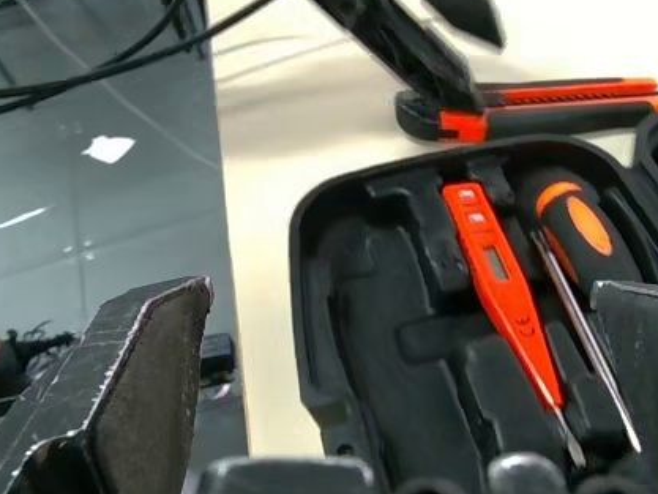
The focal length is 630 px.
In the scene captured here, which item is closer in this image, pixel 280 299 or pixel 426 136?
pixel 280 299

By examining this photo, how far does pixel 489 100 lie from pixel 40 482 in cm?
28.4

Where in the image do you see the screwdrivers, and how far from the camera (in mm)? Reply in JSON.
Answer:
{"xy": [504, 284], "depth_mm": 225}

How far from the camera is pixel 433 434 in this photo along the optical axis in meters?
0.21

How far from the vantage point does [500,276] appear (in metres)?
0.23

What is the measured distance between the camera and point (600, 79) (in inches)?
12.09

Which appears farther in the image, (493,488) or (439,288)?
(439,288)

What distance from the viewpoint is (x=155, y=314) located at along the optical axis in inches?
3.08

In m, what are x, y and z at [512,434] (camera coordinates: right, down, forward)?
(0.056, 0.057, 0.186)

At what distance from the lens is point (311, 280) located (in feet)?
0.77

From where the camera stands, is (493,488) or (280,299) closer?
(493,488)

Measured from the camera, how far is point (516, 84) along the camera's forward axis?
311 millimetres

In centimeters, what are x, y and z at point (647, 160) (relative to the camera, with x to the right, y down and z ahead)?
(13.0, -3.6, 25.1)

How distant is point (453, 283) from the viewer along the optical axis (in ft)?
0.77

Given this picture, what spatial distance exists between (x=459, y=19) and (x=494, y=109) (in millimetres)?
64

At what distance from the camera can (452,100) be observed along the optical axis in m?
0.30

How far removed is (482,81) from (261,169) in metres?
0.13

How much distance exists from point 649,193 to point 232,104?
0.739ft
